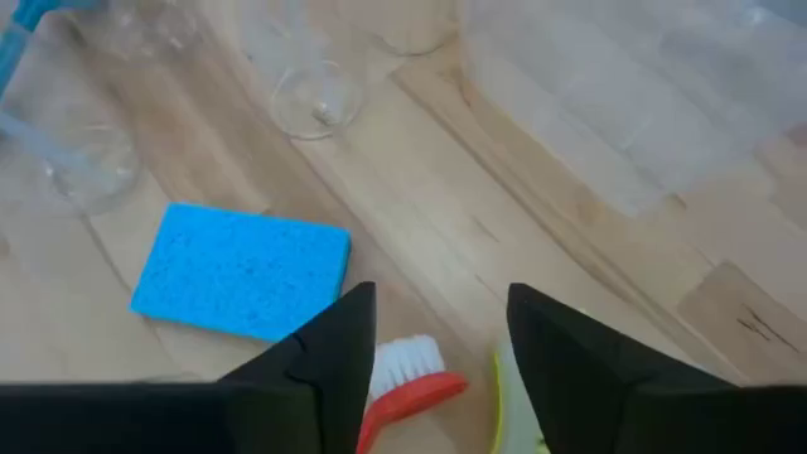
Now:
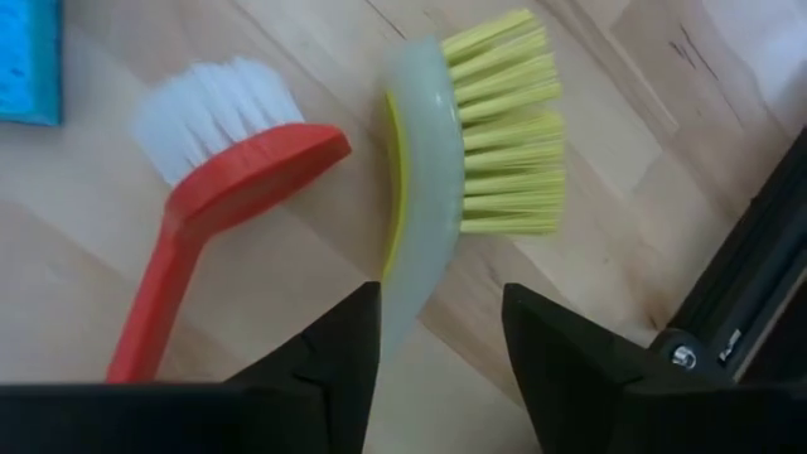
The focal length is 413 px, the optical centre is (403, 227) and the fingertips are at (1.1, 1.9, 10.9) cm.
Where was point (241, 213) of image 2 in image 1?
[401, 416]
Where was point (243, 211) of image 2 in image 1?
[403, 415]
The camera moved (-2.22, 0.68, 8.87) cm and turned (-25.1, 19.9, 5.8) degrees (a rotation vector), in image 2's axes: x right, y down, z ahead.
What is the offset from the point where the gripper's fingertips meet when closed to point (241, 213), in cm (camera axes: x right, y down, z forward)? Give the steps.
Same point in image 1: (401, 416)
Lens distortion: small
Without the rotation = (401, 416) rotated by (25.1, -19.9, -5.8) degrees = (267, 233)
Parallax in x = 267 - 241 = 26 px
Pixels from centre = 267 - 403 = -136 px
Depth = (focal length * move right - pixels from centre * move ahead) / parallax = (413 * (-2.22) - (-136) * 8.87) / 26 = (-916.86 - (-1206.32)) / 26 = 289.46 / 26 = 11.1 cm
Right of the camera = (x - centre x) * depth / focal length = (241 - 403) * 11.1 / 413 = -4.4 cm
Down from the camera = (y - centre y) * depth / focal length = (213 - 227) * 11.1 / 413 = -0.4 cm
From the fingertips = (right, down, depth) - fingertips = (-4.4, -0.4, 11.1) - (1.1, 1.9, 10.9) = (-5.5, -2.3, 0.2) cm
Between the fingers? no
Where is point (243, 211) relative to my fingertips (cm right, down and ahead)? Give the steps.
Same point in image 1: (403, 415)
Lens distortion: small
Without the rotation = (403, 415) rotated by (25.1, -19.9, -5.8) degrees = (268, 232)
Parallax in x = 268 - 243 = 25 px
Pixels from centre = 268 - 403 = -135 px
Depth = (focal length * move right - pixels from centre * move ahead) / parallax = (413 * (-2.22) - (-135) * 8.87) / 25 = (-916.86 - (-1197.45)) / 25 = 280.59 / 25 = 11.2 cm
Right of the camera = (x - centre x) * depth / focal length = (243 - 403) * 11.2 / 413 = -4.3 cm
Down from the camera = (y - centre y) * depth / focal length = (211 - 227) * 11.2 / 413 = -0.4 cm
From the fingertips = (right, down, depth) - fingertips = (-4.3, -0.4, 11.2) - (1.1, 1.9, 10.9) = (-5.4, -2.3, 0.3) cm
Between the fingers? no
